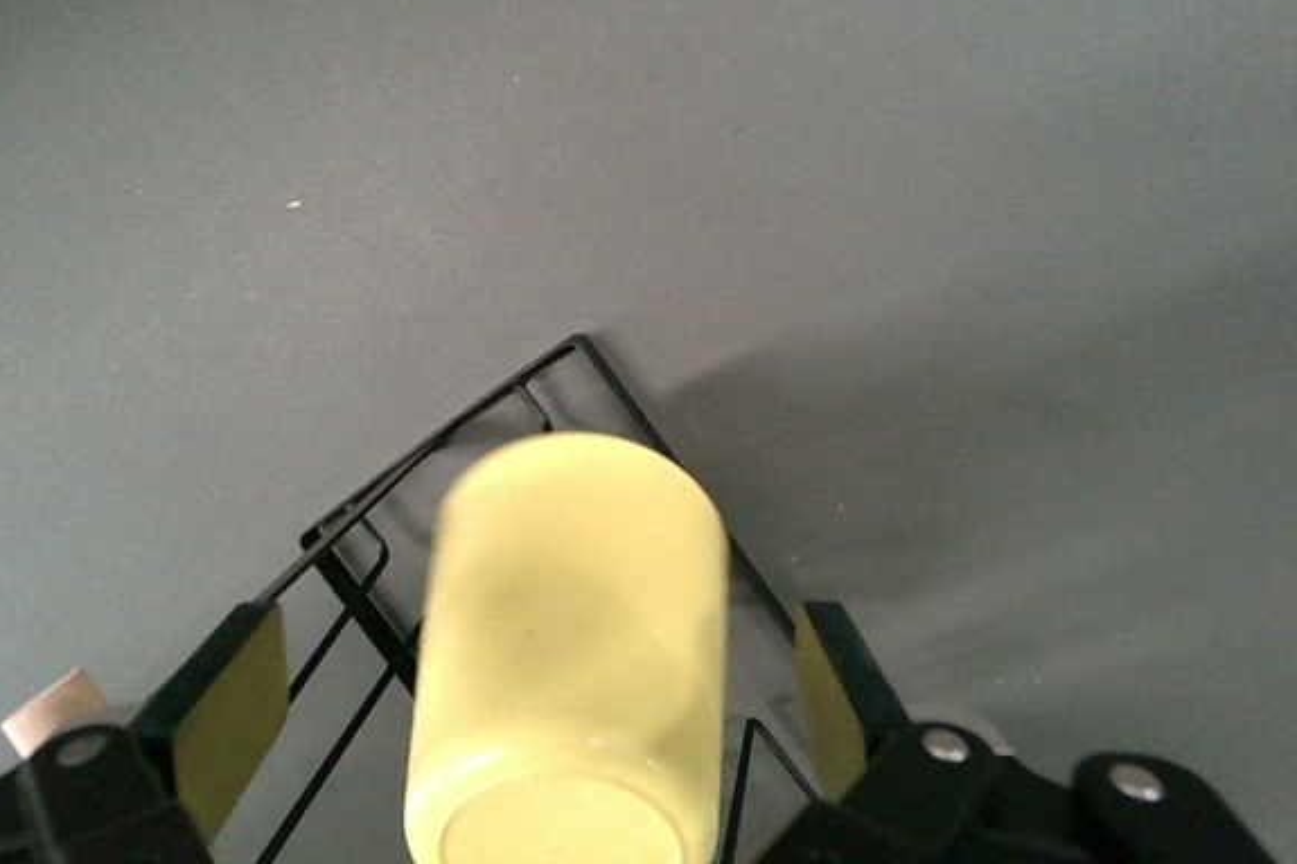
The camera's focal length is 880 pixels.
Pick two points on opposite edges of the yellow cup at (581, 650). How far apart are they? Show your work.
Physical size ≈ 6.5 cm
Opposite edges: (421, 643), (727, 658)
Size in pixels = √((727 − 421)² + (658 − 643)²) = 306 px
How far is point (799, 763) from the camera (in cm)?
30.8
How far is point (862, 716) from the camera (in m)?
0.114
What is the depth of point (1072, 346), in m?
0.268
